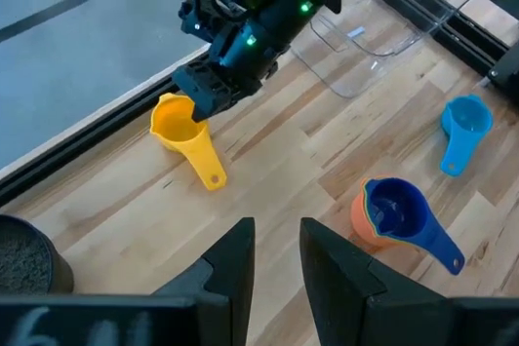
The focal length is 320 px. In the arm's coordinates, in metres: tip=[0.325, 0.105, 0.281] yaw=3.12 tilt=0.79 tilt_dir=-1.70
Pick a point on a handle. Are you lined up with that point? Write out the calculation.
Handle: pixel (206, 167)
Spot straight below the gripper: (236, 298)
Gap right in the picture ≈ -0.043 m
Gap up in the picture ≈ 0.151 m
Picture right, in the arm's axes = (cos(yaw), sin(yaw)) = (cos(3.12), sin(3.12)) = (-1.000, 0.022)
Picture up, in the arm's axes = (-sin(yaw), cos(yaw)) = (-0.022, -1.000)
Move = gap right × picture right + gap up × picture up = -0.043 × (-1.000, 0.022) + 0.151 × (-0.022, -1.000) = (0.040, -0.152) m
Target = tip + move = (0.325, 0.105) + (0.040, -0.152) = (0.365, -0.047) m
Length of the move = √(0.040² + (-0.152)²) = 0.157 m
Lined up (within 0.02 m)? 0.157 ≥ 0.02, so no
